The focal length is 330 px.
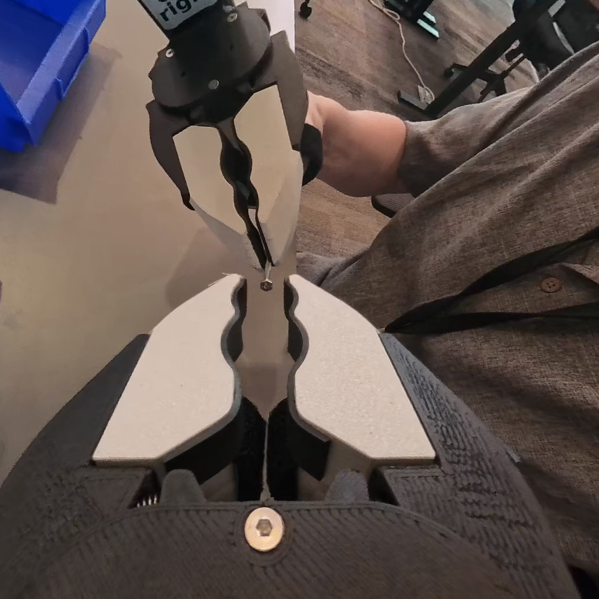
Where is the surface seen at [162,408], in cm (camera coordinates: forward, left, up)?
(7.0, 3.1, -2.4)

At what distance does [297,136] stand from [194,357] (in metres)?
0.125

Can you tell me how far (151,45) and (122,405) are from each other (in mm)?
492

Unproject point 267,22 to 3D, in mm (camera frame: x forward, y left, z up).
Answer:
(181, 20, 152)

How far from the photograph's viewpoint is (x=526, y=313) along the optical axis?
276 mm

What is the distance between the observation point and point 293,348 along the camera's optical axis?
10.8 cm

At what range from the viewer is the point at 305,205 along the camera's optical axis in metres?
1.459

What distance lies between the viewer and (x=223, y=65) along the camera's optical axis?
0.576 ft

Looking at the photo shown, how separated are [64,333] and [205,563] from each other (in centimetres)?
27.3

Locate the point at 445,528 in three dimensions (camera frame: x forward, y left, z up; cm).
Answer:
(5.5, -2.3, -3.7)

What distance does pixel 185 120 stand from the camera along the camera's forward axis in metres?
0.179

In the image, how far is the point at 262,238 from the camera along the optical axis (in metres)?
0.160

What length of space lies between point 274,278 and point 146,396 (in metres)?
0.307

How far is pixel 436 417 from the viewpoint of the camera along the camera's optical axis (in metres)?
0.074

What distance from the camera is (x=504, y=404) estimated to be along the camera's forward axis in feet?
0.903

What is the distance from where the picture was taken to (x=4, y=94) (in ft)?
0.710
